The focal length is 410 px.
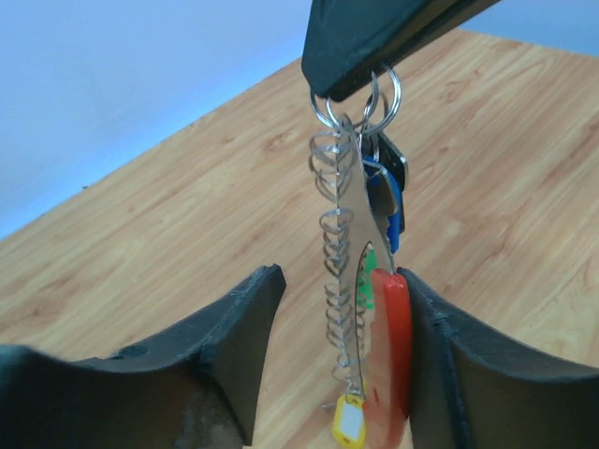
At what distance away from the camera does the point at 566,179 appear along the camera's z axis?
1.215 ft

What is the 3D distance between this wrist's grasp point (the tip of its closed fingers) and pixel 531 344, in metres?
0.21

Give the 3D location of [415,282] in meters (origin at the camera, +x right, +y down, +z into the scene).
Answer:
(0.037, 0.019, 0.127)

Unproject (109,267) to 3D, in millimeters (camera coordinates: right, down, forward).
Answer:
(-197, 45, 440)

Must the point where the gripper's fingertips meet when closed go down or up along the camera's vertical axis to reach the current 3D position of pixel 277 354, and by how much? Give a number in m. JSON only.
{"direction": "down", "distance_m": 0.085}

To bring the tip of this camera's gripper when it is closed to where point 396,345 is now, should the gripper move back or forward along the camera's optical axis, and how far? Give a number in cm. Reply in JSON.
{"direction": "back", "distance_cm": 3.7}

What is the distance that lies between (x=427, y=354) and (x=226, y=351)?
1.76 inches

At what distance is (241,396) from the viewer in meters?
0.10

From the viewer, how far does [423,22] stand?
10.7 cm

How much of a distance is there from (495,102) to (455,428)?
49.4cm

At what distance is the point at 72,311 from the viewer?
0.41 meters

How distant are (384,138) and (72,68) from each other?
0.50m

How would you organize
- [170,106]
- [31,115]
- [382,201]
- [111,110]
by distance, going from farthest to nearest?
1. [170,106]
2. [111,110]
3. [31,115]
4. [382,201]

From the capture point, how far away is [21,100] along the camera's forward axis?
0.49 m

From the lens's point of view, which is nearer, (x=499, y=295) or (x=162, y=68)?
(x=499, y=295)

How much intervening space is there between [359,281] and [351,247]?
14 millimetres

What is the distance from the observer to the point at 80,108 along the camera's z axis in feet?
1.74

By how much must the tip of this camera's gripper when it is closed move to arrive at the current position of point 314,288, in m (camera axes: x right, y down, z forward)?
(0.002, 0.038, 0.208)

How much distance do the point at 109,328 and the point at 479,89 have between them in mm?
499

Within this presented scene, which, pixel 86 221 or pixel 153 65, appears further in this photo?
pixel 153 65

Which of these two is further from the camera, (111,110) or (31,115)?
(111,110)

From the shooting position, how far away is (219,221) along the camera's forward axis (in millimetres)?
447

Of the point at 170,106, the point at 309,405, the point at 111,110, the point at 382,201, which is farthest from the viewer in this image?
the point at 170,106

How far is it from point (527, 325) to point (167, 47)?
54.1 centimetres

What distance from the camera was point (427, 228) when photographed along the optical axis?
37.1 cm

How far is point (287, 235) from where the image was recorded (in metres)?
0.41

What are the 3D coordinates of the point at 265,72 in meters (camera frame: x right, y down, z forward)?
(-0.053, -0.244, 0.659)
